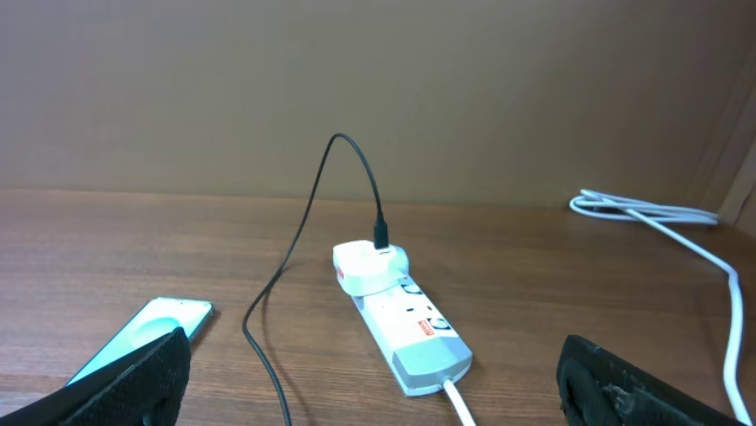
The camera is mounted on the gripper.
the phone at x=167, y=314 lateral position vs fingertips - Left: 20.1 centimetres.
fingertip approach distance the phone at x=167, y=314 - 21.9 centimetres.
